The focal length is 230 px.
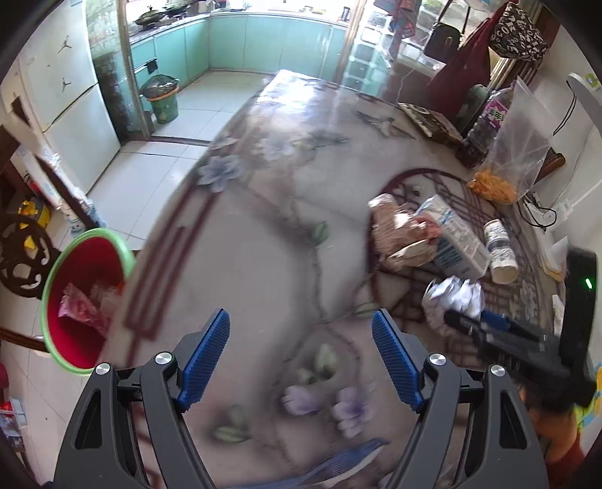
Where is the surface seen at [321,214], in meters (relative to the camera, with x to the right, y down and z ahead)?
(0.023, -0.044, 0.262)

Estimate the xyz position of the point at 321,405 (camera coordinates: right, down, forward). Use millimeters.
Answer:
(18, 137, 175)

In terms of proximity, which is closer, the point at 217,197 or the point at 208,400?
the point at 208,400

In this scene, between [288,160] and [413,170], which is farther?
[413,170]

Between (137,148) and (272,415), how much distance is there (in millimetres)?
1787

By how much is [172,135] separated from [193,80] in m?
1.075

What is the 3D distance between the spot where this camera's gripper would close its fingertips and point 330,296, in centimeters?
9.6

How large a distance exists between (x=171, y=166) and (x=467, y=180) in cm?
145.0

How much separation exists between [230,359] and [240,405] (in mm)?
44

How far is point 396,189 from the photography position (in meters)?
0.306

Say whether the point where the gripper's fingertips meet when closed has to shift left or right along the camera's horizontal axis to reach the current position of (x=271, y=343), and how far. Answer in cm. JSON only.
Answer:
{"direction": "left", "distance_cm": 2.6}

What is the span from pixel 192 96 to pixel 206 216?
6.905ft

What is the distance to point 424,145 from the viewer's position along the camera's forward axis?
0.390 metres

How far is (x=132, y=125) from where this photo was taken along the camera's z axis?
1.154 m

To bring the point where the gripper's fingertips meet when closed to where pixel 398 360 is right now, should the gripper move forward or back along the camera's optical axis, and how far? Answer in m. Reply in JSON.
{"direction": "back", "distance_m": 0.048}

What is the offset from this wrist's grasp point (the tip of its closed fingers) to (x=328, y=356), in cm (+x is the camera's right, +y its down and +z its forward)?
(2.5, 6.0, 6.6)

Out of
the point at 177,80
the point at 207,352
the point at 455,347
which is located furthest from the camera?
the point at 177,80

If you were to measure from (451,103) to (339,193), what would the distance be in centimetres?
91.9

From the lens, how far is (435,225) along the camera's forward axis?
217mm

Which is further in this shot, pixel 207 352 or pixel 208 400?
pixel 208 400

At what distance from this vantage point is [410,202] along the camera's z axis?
30.1 cm

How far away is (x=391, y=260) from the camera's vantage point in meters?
0.221

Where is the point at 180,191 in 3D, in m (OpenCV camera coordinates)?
(-0.147, -0.076, 0.247)

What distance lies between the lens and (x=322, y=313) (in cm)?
21.3

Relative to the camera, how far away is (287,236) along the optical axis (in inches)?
9.56

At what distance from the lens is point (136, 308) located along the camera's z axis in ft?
0.594

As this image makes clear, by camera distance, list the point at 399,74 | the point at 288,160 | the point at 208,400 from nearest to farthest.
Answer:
the point at 208,400, the point at 288,160, the point at 399,74
